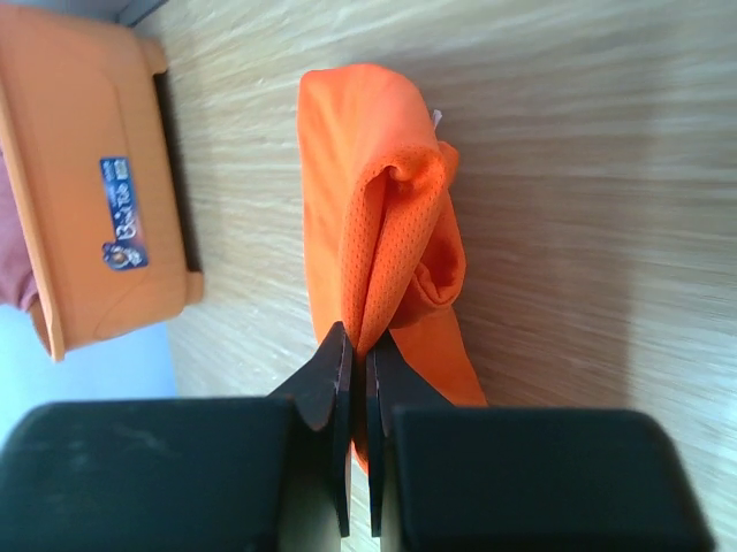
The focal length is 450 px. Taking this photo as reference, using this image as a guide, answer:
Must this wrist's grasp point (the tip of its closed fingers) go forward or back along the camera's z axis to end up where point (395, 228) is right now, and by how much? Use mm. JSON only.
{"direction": "back", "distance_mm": 35}

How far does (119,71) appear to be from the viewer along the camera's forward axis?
0.473 metres

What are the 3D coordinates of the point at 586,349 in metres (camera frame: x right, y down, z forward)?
(0.102, 0.035, 0.211)

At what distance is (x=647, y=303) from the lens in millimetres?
188

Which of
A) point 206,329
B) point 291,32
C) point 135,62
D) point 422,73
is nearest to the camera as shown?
point 422,73

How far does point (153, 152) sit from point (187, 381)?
1.206 feet

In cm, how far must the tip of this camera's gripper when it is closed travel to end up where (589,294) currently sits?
11.8

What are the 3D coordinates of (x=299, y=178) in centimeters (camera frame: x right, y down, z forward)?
(-5.6, -7.7, 35.7)

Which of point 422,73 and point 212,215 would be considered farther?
point 212,215

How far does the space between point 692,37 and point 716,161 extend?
0.045m

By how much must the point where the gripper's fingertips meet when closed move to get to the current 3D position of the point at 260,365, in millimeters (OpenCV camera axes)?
(-116, 79, 339)

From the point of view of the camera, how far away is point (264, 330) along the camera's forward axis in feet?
1.521

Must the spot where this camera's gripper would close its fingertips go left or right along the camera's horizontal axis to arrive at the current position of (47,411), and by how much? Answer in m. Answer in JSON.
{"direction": "left", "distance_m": 0.022}

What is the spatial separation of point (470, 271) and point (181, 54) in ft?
1.346

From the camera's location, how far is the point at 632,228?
18.6 centimetres

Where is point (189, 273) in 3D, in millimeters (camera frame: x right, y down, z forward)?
(-219, -3, 544)

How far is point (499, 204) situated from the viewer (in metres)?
0.231

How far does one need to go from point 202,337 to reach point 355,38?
1.504 ft

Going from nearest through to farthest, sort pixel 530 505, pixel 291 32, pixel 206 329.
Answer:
pixel 530 505, pixel 291 32, pixel 206 329

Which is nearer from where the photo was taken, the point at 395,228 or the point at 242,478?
the point at 242,478

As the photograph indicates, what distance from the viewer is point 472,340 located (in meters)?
0.262

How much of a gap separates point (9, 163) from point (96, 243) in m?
0.099

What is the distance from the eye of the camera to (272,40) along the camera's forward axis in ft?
1.139

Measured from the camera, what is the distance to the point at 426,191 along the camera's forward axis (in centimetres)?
11.4

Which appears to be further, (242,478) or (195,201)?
(195,201)

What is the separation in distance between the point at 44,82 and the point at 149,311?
0.250m

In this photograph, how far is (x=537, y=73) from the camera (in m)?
0.202
